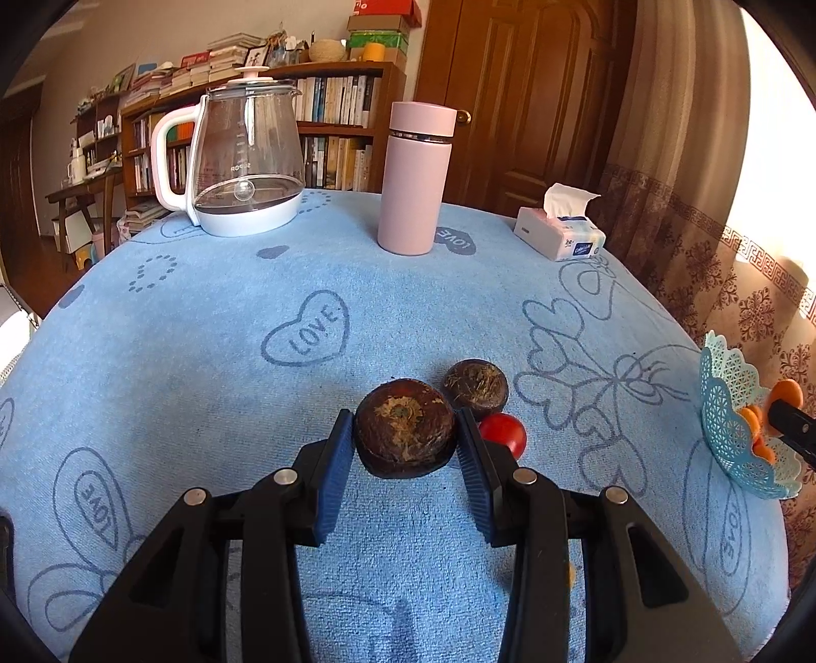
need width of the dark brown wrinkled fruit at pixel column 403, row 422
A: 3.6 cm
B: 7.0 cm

A: 3.6 cm

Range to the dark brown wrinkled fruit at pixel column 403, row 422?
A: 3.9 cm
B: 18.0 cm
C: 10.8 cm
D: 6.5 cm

C: 10.8 cm

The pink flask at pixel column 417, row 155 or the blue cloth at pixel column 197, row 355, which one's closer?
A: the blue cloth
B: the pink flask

A: the blue cloth

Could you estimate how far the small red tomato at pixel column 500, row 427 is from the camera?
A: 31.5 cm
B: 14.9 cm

B: 14.9 cm

